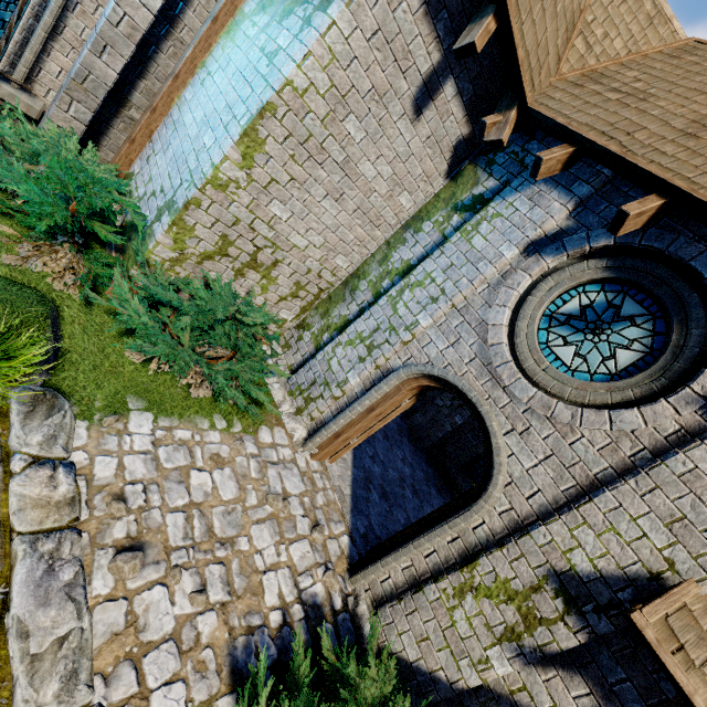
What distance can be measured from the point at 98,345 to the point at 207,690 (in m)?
3.98

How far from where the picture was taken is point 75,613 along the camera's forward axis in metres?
2.90

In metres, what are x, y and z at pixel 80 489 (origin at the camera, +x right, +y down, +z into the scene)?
(-2.72, 1.36, 3.51)

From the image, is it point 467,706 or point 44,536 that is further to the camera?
point 467,706

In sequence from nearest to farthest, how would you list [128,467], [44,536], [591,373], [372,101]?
[44,536] → [128,467] → [591,373] → [372,101]

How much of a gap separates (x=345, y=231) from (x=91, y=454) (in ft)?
15.4

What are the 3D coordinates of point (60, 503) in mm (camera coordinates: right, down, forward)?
(-2740, 1399, 3303)

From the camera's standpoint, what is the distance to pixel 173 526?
3828mm

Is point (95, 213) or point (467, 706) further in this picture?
point (95, 213)

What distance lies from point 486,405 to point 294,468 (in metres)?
3.06

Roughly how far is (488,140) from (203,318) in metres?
4.74

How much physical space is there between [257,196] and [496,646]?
618cm

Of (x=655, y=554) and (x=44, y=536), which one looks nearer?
(x=44, y=536)

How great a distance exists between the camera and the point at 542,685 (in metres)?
3.65

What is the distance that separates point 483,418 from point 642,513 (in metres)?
1.73

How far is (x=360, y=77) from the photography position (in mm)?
4383

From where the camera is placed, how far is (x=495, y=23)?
4082 mm

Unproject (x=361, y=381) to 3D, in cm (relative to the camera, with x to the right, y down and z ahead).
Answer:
(14, 46, 582)

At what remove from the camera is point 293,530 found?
15.7 feet

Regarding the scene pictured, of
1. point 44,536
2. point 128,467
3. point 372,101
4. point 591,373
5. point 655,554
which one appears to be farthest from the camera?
point 372,101

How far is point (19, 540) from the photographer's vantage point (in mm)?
2936

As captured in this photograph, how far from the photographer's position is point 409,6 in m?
4.04

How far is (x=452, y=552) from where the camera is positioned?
172 inches
